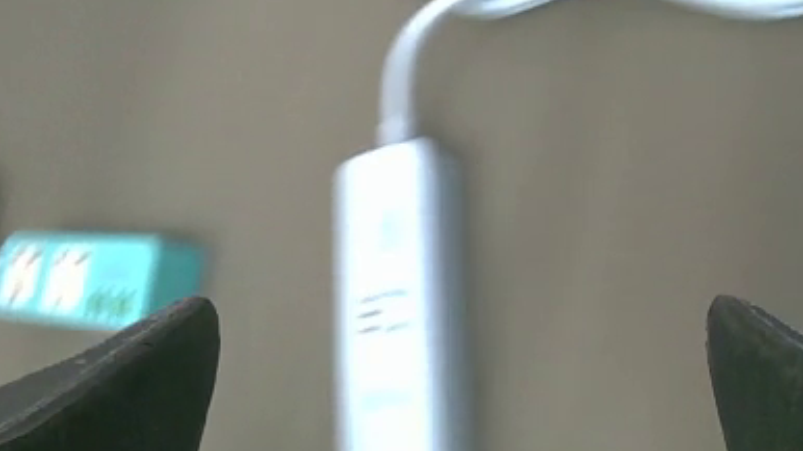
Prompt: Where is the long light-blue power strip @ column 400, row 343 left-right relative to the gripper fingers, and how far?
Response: I'd say 2.9 cm left.

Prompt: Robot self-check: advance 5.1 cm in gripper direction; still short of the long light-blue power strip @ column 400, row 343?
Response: yes

